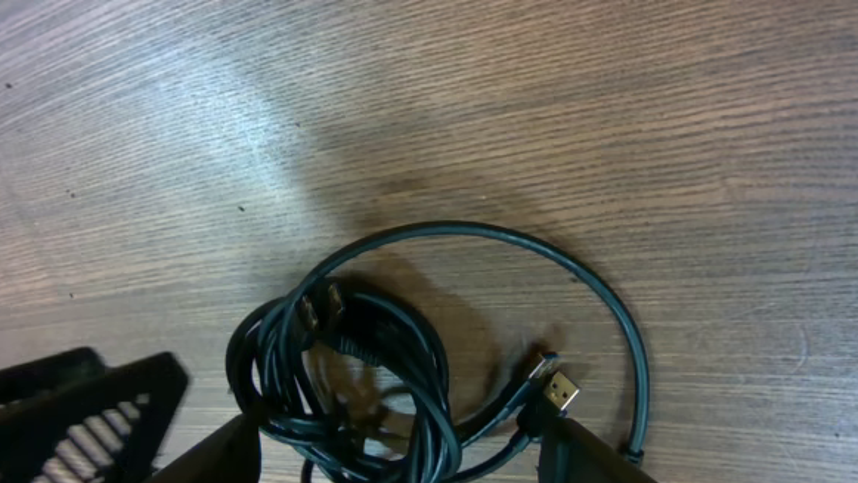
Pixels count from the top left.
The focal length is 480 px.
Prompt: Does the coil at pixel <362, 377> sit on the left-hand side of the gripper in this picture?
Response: yes

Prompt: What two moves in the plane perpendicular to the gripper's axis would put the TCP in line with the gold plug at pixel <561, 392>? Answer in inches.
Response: right 2.6 inches and down 2.5 inches

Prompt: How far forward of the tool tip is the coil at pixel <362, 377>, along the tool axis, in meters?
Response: 0.127 meters

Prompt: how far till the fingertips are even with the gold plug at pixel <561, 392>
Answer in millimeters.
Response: 93 millimeters

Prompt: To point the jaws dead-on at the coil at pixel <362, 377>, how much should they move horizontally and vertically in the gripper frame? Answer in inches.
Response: left 0.9 inches and down 3.3 inches

